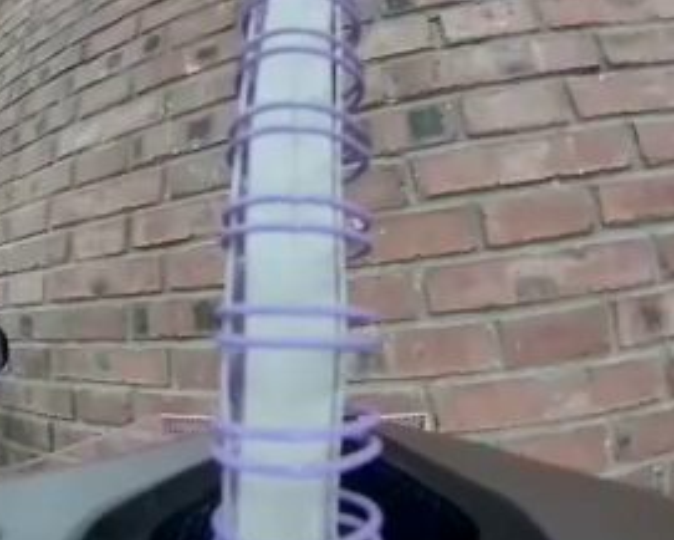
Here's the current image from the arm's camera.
1. If I'm looking through this camera, how far away is the surface at <202, 292>? A rough figure will do.
43 cm
2. Camera-to-surface at <545, 225> range? A rough figure will do.
35 cm
3. hey which is further back, the surface at <468, 133> or the surface at <68, 217>
The surface at <68, 217>
4. how far away is the surface at <138, 215> from the camera in this shot
A rough figure will do.
46 cm
